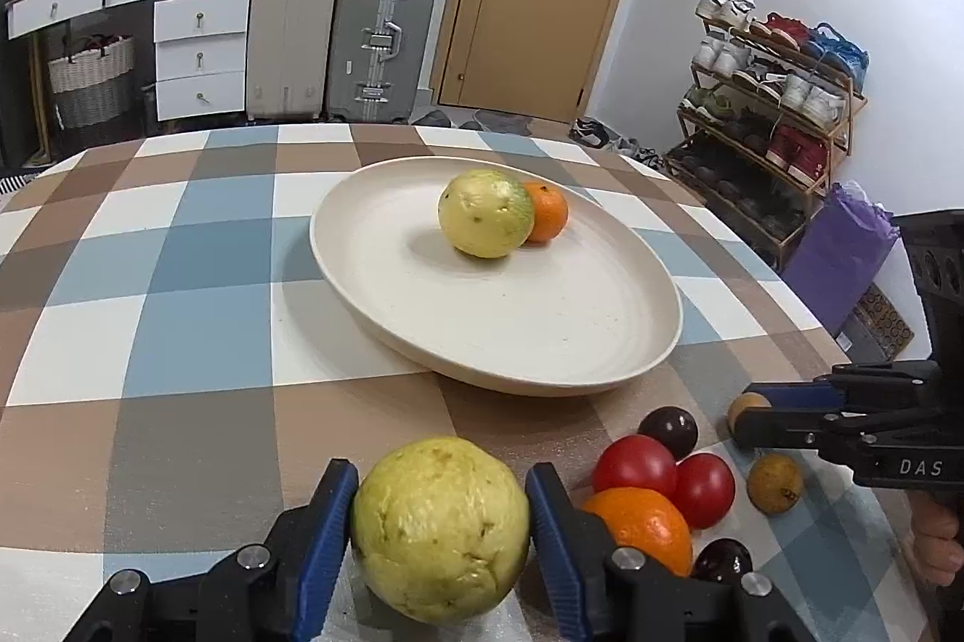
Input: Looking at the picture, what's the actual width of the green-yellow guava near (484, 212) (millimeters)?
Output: Around 49 millimeters
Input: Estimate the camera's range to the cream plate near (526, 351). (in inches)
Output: Around 7.8 inches
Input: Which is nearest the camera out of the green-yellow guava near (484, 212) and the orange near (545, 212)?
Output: The green-yellow guava
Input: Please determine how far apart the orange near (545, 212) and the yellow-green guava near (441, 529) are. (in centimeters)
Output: Around 20.6 centimeters
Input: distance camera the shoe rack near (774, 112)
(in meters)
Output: Around 1.076 meters
